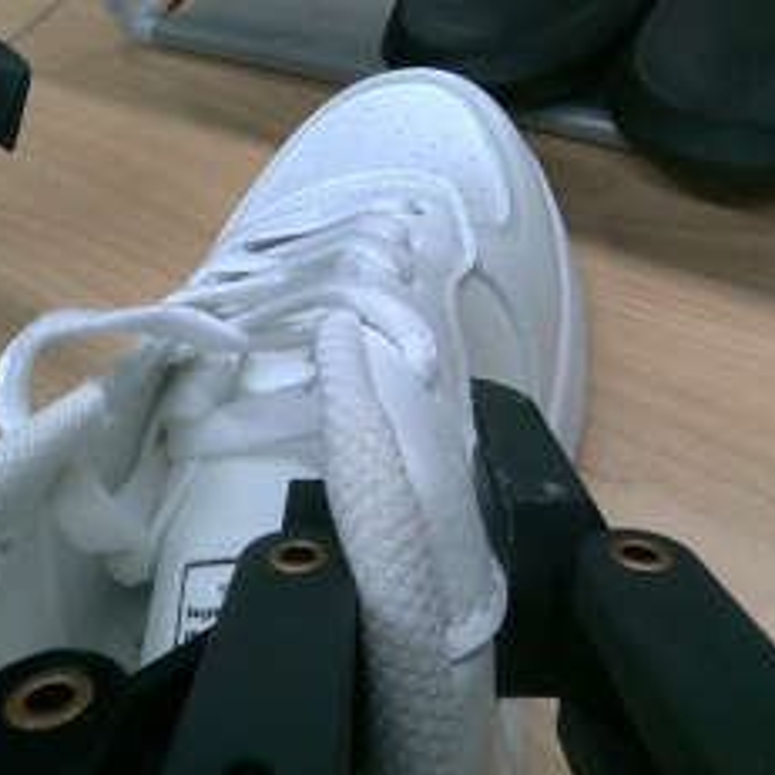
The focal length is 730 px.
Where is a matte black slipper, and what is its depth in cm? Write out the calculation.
Position in the image: (528, 48)
Edge pixels: (384, 53), (612, 53)
Apparent size = 612 - 384 = 228 px
Physical size ≈ 7.4 cm
Depth = focal length · physical size / apparent size = 730 · 7.4 / 228 = 23.7 cm
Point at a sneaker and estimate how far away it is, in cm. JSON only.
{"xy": [380, 286], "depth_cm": 11.5}
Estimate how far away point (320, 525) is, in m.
0.084
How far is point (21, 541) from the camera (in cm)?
9.2
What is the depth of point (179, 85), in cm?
32.9
